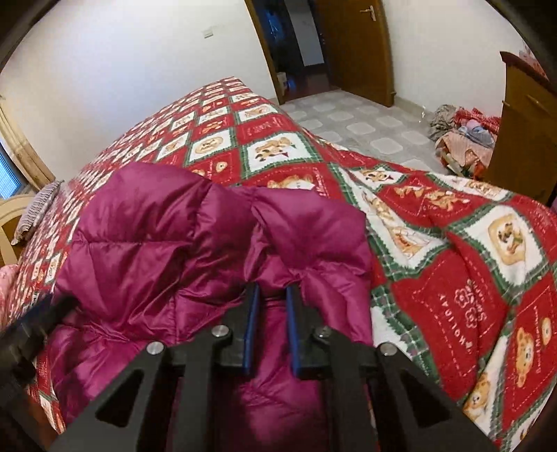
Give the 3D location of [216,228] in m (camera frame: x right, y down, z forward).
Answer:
(-0.029, -0.005, 0.109)

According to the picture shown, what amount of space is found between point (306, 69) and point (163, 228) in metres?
3.769

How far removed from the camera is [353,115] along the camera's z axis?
57.28 inches

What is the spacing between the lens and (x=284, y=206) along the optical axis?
11.6 cm

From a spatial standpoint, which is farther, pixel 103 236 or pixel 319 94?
pixel 319 94

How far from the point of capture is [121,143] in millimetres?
751

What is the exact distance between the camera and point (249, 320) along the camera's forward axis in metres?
0.084

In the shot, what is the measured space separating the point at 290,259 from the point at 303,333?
0.047 m

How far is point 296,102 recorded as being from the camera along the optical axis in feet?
6.231

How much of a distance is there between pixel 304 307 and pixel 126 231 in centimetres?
11.0

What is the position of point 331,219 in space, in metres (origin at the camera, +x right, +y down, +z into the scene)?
(0.031, -0.010, 0.110)

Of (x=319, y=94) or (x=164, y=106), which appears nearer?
(x=164, y=106)

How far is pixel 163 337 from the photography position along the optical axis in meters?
0.098

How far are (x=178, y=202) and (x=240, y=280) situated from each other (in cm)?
5.6

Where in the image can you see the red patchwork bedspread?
[470, 279]

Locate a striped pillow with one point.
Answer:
(38, 209)

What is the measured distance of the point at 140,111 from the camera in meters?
1.469

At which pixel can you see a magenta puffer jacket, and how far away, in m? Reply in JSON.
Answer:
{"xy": [195, 236], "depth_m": 0.109}

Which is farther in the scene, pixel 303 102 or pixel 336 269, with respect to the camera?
pixel 303 102

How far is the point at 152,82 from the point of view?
1.327 m

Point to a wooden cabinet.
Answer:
[522, 115]

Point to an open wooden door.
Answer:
(354, 45)
